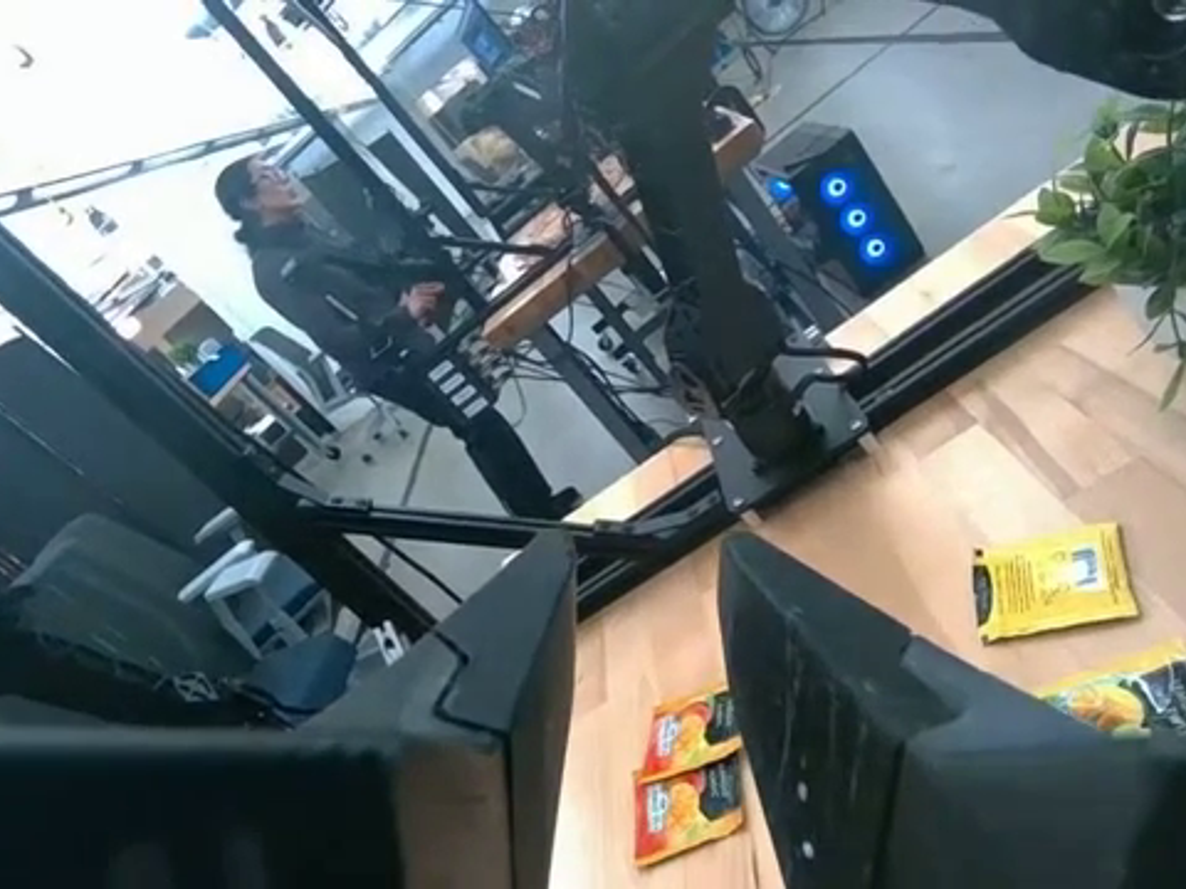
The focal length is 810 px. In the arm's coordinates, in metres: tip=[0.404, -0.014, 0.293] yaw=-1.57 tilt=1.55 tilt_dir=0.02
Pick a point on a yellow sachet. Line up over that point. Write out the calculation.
Yellow sachet: at (1053, 584)
Going straight down, the gripper lands: below the image
Offset right in the image ≈ 0.078 m
Offset up in the image ≈ 0.266 m
Image right, in the arm's axes = (cos(yaw), sin(yaw)) = (cos(-1.57), sin(-1.57)) = (0.001, -1.000)
Image up, in the arm's axes = (-sin(yaw), cos(yaw)) = (1.000, 0.001)
Move = offset right × image right + offset up × image up = 0.078 × (0.001, -1.000) + 0.266 × (1.000, 0.001) = (0.266, -0.078) m
New position = tip + move = (0.404, -0.014) + (0.266, -0.078) = (0.670, -0.092) m
Length of the move = √(0.266² + (-0.078)²) = 0.277 m
Lined up before moving (within 0.02 m)? 0.277 ≥ 0.02, so no
